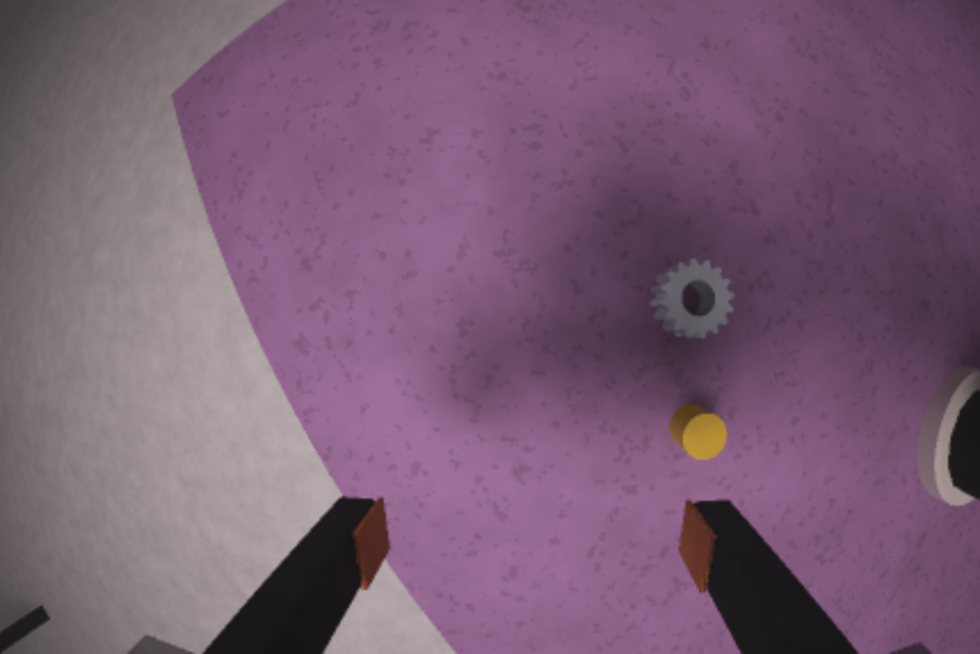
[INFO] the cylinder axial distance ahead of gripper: 7.4 centimeters
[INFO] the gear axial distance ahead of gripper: 9.0 centimeters
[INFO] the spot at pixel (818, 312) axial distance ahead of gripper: 9.9 centimeters
